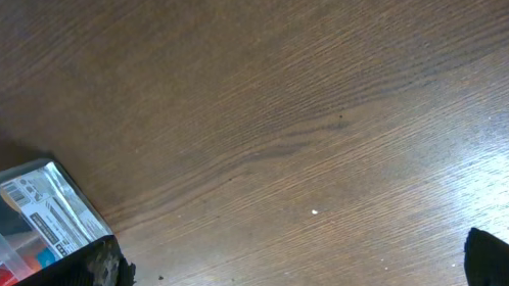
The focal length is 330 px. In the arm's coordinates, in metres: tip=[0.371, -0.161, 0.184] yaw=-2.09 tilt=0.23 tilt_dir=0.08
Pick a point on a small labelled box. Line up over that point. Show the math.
Small labelled box: at (44, 204)
Going straight down, the gripper lands at: (311, 120)
Error right in the image ≈ -0.229 m
Error up in the image ≈ -0.075 m
Image right, in the arm's axes = (cos(yaw), sin(yaw)) = (cos(-2.09), sin(-2.09)) = (-0.496, -0.868)
Image up, in the arm's axes = (-sin(yaw), cos(yaw)) = (0.868, -0.496)
Move = error right · image right + error up · image up = -0.229 · (-0.496, -0.868) + (-0.075) · (0.868, -0.496) = (0.048, 0.236) m
Target = tip + move = (0.371, -0.161) + (0.048, 0.236) = (0.419, 0.075) m
Distance to move = √(0.048² + 0.236²) = 0.241 m
Lined up to begin with (within 0.02 m)? 0.241 ≥ 0.02, so no
